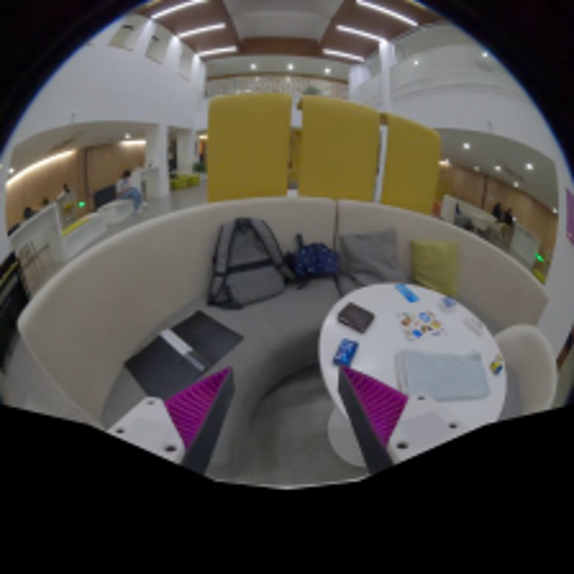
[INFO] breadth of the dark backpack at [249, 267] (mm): 383
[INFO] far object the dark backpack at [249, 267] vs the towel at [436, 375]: dark backpack
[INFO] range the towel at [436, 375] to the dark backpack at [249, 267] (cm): 101.3
